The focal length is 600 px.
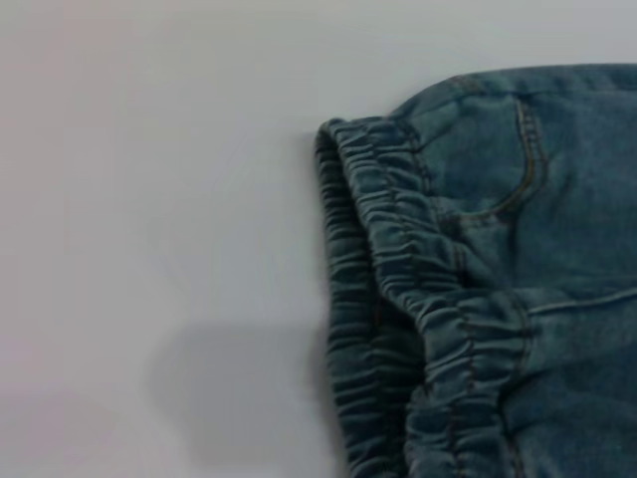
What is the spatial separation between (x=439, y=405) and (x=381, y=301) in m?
0.05

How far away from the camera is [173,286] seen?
0.27 m

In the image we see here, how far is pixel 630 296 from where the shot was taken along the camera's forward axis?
28.4 cm

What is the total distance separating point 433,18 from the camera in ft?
1.26

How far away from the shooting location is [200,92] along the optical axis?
32.5 cm

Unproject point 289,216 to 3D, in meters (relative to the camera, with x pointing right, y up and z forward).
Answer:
(-0.011, 0.012, 0.291)

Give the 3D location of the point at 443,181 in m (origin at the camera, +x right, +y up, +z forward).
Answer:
(0.067, 0.030, 0.307)

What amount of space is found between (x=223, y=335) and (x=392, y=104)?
0.543 ft

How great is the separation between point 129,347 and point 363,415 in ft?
0.32

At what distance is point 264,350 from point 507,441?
0.10 meters

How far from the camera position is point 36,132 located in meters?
0.30

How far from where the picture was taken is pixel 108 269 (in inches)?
10.42

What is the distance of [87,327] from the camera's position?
250 mm

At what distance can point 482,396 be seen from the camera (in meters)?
0.24

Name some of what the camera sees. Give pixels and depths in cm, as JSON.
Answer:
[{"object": "gathered waistband", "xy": [418, 300], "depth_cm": 25.4}]

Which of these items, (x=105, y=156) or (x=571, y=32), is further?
(x=571, y=32)
